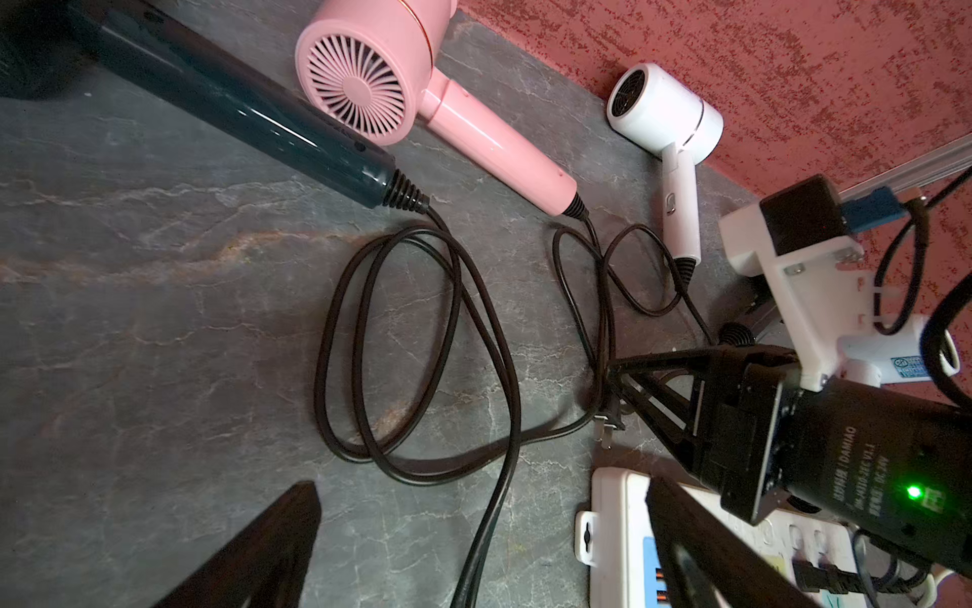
[request] How far away from the viewer does the pink dryer at column 368, row 78 sit, in cm? Return JSON.
[reply] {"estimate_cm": 18.5}
[request] sideways + vertical offset from gripper axis to the pink dryer at column 368, row 78
[cm] Return JSON. Count left and up as positive.
[reply] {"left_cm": 6.2, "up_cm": 10.5}
